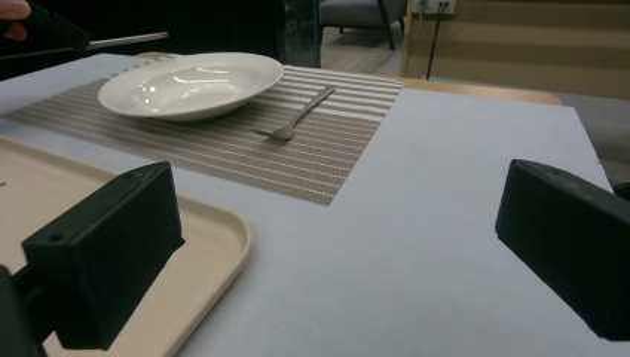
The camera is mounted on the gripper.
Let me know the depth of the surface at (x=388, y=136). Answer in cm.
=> ~32.8 cm
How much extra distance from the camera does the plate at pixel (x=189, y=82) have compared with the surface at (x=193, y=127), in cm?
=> ~8.5 cm
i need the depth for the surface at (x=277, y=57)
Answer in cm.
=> ~162.1 cm
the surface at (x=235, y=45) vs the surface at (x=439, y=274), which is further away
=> The surface at (x=235, y=45)
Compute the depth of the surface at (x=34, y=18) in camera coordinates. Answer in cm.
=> ~34.6 cm
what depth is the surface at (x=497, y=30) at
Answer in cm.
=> ~129.1 cm
